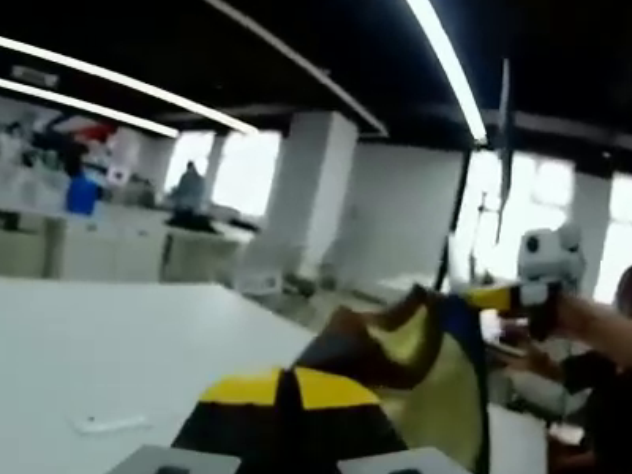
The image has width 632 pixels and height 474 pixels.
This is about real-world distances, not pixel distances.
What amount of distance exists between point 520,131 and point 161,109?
608.2 centimetres

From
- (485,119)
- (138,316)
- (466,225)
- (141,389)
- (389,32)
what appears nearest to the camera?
(141,389)

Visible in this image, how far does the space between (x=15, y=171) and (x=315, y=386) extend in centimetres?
227.4

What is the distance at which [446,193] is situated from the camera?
4507mm

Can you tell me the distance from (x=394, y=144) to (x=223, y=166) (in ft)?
9.71

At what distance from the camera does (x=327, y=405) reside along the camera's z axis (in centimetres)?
8.9

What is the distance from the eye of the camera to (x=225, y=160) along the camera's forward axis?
225.75 inches

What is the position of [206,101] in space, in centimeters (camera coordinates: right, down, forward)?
(-180.1, -225.7, 506.2)

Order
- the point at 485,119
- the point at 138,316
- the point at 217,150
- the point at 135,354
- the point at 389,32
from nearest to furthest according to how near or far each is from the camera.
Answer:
the point at 135,354
the point at 138,316
the point at 389,32
the point at 485,119
the point at 217,150

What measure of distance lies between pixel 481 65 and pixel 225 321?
3.29 m

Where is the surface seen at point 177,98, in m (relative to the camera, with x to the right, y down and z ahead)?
(-2.169, -2.206, 4.693)

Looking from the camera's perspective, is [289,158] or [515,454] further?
[289,158]

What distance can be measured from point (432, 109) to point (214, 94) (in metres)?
3.23

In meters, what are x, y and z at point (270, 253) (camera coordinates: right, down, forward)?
(-0.390, 0.144, 2.904)

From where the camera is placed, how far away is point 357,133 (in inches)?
201.06

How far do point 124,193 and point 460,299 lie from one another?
460.0 cm

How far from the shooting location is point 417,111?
4.10m

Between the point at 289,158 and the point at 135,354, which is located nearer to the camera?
the point at 135,354

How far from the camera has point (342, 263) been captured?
5032 millimetres

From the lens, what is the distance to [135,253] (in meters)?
2.16

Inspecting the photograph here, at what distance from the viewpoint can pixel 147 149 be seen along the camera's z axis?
5608 mm

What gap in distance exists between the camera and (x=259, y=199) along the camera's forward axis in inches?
206.86
